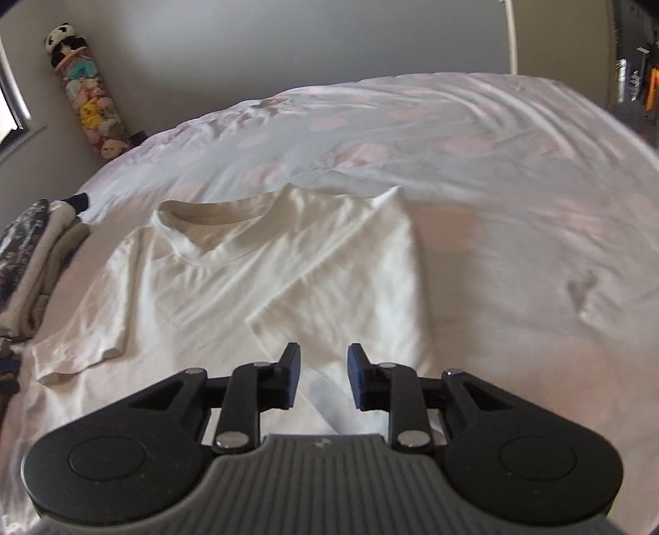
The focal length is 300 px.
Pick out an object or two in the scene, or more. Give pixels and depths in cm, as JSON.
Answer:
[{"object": "shirt", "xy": [214, 280], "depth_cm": 30.1}, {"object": "bedsheet", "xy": [494, 165], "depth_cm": 32.4}]

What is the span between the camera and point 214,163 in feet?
1.74

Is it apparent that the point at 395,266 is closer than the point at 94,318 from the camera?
Yes

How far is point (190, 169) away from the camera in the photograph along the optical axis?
0.55 meters

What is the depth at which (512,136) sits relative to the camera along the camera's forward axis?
0.36 m

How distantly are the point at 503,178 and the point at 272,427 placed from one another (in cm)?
34.8

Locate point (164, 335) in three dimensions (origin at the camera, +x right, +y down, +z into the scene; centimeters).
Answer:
(-15.3, 5.5, 26.5)

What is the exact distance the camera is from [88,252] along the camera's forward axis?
1.469ft

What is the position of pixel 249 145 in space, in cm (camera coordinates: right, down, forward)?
(-14.4, -25.9, 55.0)

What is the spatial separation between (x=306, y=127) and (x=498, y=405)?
1.901 feet

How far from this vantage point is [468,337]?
19.9 centimetres

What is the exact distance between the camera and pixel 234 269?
30.3 cm

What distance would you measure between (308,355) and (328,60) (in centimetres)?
158.4

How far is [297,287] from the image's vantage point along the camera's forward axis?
0.856 feet

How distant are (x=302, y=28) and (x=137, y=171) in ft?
3.82

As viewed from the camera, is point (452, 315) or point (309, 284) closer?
point (452, 315)

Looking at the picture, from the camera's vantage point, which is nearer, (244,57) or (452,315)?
(452,315)

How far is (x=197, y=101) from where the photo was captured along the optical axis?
59.72 inches
